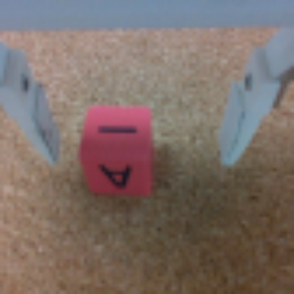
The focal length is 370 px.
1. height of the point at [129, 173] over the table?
Approximately 2.2 centimetres
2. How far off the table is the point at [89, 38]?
Approximately 0.0 centimetres
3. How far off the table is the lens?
Approximately 17.8 centimetres
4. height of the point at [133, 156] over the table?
Approximately 3.5 centimetres
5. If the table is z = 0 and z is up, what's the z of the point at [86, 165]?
Approximately 2.8 centimetres
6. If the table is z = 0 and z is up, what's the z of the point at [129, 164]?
Approximately 3.1 centimetres
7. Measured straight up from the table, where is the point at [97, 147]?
Approximately 3.6 centimetres
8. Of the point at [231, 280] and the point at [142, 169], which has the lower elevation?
The point at [231, 280]
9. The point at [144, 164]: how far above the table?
Approximately 3.1 centimetres
